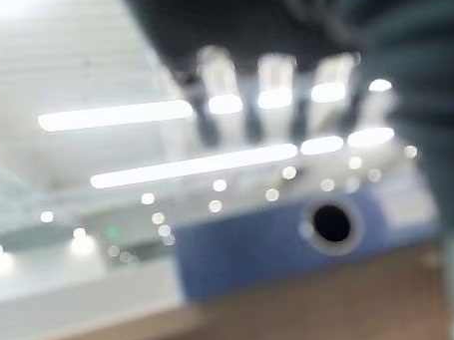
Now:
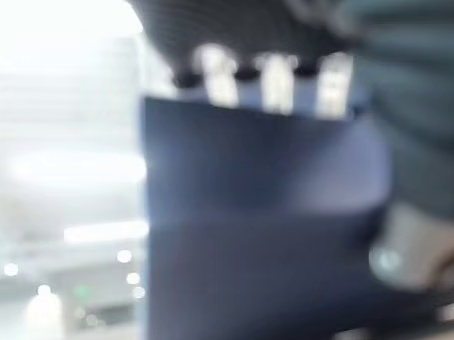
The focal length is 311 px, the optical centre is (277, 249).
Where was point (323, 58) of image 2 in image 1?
on the gripper
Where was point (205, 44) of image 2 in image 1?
on the gripper
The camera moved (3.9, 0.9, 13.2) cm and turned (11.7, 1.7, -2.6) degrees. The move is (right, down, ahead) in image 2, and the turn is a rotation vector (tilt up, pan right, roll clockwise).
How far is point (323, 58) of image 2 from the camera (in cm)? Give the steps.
Match in image 1: it moves with the camera, so can't triangulate
Depth by eye ~ 8.2 cm
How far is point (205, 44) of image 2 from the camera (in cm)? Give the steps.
Match in image 1: it moves with the camera, so can't triangulate
Depth by eye ~ 7.4 cm
